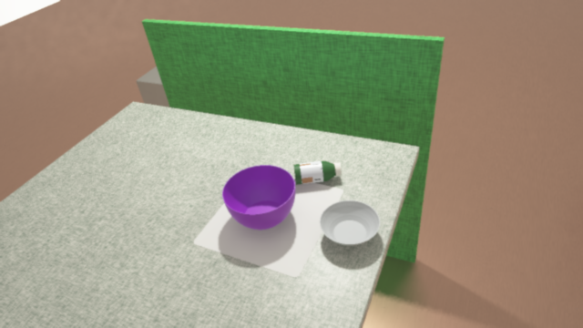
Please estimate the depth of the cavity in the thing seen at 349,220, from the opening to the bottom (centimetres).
3.3
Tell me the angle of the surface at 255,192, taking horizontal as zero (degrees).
55
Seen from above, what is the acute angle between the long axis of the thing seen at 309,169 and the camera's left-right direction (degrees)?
4
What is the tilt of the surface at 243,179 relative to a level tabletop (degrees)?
81
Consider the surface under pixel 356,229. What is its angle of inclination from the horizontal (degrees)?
0
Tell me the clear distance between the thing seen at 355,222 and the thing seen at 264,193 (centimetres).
6.2
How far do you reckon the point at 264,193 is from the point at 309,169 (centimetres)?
11.7
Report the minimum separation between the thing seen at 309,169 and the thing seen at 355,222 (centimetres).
9.9
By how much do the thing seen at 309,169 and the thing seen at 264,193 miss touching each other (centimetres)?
3.9
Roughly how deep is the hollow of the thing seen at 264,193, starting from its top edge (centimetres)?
7.9
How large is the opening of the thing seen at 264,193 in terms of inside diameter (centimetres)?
15.2
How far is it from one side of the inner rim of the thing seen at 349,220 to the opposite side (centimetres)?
11.7
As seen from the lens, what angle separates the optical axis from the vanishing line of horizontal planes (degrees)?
38
